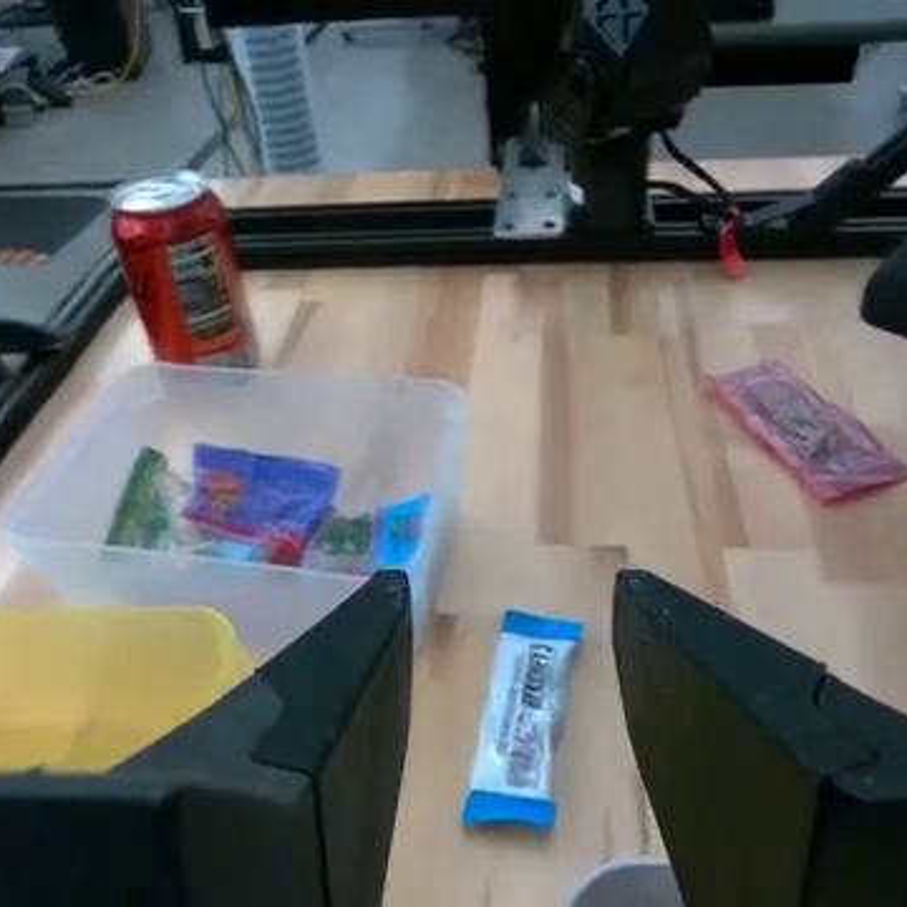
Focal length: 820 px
[request] If the arm slides the red candy packet at <817, 439> to the right in the image, does that move it away from or toward the purple-blue packet at <263, 492>?
[reply] away from
[request] To place a cup beside the purple-blue packet at <263, 492> on the side away from the red candy packet at <817, 439>, should it go left or right of the purple-blue packet at <263, 492> in the image?
[reply] left
